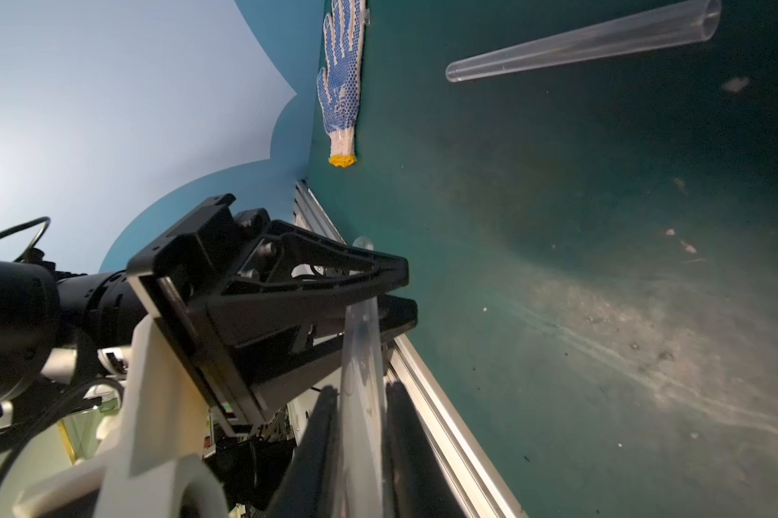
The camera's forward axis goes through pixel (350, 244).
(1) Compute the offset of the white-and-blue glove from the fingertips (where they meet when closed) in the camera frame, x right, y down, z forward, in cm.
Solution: (-1.5, -29.0, 30.5)
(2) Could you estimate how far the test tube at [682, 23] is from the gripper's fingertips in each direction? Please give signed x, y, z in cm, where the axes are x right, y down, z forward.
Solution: (13.9, -13.1, 3.9)
